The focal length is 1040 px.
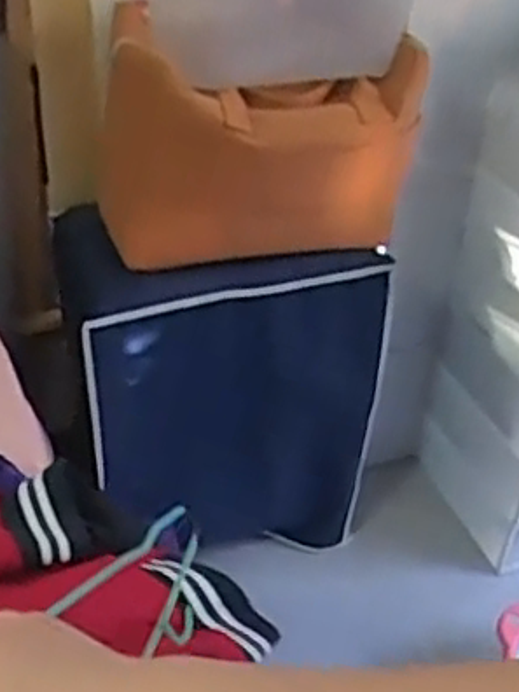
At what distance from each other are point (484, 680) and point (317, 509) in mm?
1323

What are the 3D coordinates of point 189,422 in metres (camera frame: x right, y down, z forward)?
(-0.102, 0.111, 1.499)

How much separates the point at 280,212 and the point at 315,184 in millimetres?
53

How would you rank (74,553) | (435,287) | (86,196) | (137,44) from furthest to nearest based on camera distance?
(435,287) → (86,196) → (137,44) → (74,553)

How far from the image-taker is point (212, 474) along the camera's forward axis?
1.584 m

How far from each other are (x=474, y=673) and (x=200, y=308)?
3.175 feet

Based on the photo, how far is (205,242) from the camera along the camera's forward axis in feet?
4.341

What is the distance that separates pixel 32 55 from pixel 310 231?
1.439 ft

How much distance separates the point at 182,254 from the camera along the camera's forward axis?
4.391ft

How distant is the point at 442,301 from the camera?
164.3 centimetres

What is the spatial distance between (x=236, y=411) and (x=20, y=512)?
725 mm

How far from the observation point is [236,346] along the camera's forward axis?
1.429 metres

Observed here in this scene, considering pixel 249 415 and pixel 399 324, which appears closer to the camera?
pixel 249 415

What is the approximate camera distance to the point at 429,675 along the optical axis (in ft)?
1.377

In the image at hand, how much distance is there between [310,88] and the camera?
1255mm

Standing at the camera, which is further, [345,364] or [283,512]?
[283,512]

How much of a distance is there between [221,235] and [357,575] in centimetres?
69.6

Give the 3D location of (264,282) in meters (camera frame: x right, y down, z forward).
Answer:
(0.005, -0.079, 1.361)

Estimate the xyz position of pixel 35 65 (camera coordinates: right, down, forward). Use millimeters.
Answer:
(-295, -363, 1407)

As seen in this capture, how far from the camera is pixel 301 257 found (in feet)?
4.487

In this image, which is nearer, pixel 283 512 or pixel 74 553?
pixel 74 553

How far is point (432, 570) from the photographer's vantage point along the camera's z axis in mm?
1716

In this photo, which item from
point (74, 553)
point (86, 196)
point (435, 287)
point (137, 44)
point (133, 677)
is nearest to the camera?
point (133, 677)
